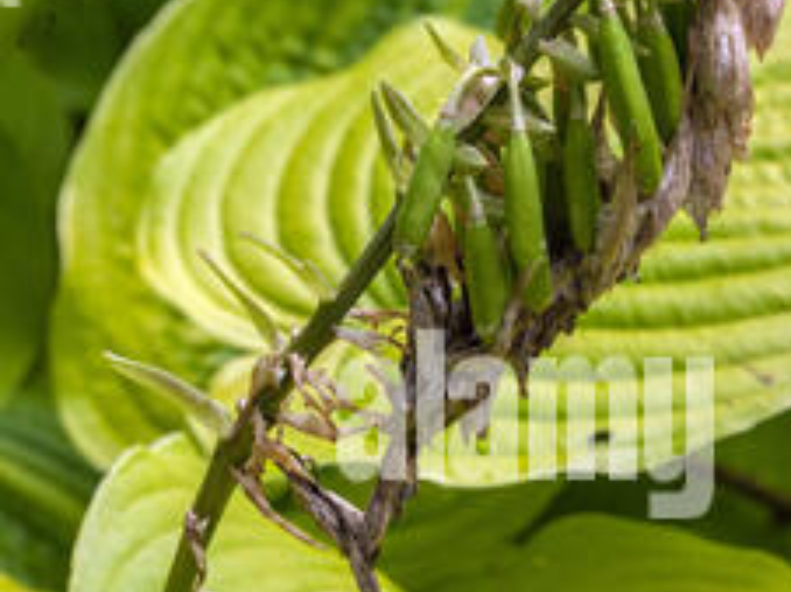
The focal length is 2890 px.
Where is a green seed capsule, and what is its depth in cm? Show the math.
Position in the image: (526, 208)
Opposite edges: (512, 75), (537, 310)
Span in the image = √((537 − 512)² + (310 − 75)²) = 236 px
Actual span ≈ 4.3 cm
Distance = focal length × actual span / span in the image = 2890 × 4.3 / 236 = 52.7 cm
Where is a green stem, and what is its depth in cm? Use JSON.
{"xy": [183, 590], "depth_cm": 59.1}
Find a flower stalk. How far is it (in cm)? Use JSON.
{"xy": [488, 253], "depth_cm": 53.5}
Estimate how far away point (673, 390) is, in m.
0.720
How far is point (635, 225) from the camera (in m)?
0.542
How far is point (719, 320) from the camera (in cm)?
73.3
